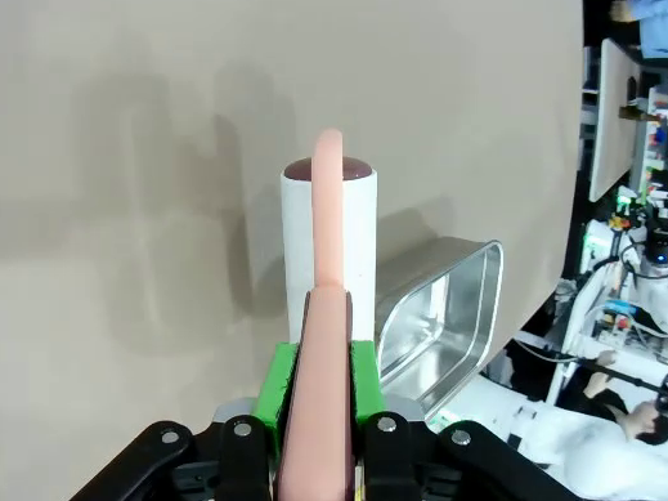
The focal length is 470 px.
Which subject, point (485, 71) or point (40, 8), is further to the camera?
point (485, 71)

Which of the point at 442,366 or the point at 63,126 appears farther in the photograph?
the point at 442,366

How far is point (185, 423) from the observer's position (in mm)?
249

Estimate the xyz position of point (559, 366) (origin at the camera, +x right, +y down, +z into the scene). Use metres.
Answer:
(0.982, 0.503, 1.833)

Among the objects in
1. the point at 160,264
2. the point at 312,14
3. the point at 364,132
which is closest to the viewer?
the point at 160,264

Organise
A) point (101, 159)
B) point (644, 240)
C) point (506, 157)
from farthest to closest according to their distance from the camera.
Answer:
1. point (644, 240)
2. point (506, 157)
3. point (101, 159)

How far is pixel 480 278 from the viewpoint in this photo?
1.352 feet

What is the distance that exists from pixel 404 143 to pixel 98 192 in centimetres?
23.0

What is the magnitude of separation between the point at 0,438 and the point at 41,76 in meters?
0.163

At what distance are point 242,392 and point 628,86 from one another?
7.686 ft

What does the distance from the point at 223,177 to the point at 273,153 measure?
35 millimetres

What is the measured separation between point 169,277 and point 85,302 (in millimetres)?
45

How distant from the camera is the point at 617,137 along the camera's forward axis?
1.772m

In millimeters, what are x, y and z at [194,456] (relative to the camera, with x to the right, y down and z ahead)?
(-32, 49, 100)

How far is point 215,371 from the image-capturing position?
25.8cm

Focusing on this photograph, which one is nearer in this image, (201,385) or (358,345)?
(358,345)

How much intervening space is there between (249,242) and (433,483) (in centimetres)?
18.0

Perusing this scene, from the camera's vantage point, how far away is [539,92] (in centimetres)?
54.5

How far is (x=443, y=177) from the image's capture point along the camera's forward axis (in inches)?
15.67

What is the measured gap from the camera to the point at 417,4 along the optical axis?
31.7cm

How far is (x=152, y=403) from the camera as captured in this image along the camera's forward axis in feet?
0.754

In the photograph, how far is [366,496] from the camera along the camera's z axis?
3.33 inches

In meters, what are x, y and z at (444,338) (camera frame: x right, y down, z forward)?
(0.109, 0.086, 0.445)
